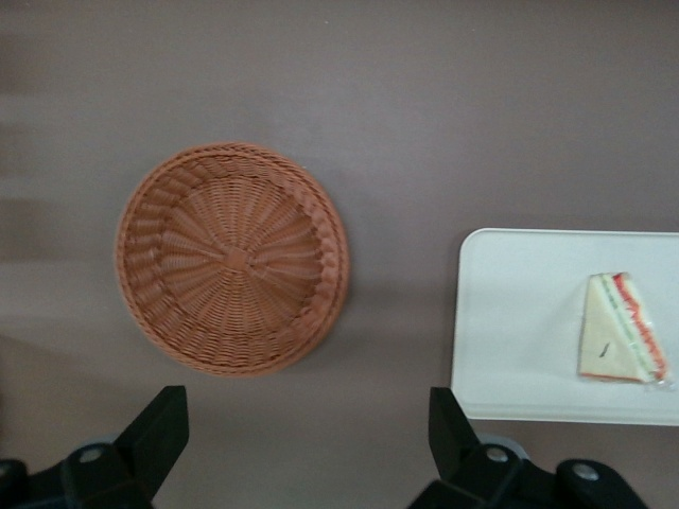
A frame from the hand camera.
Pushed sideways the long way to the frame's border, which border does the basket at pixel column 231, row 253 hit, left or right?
right
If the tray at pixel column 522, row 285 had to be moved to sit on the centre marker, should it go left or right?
left
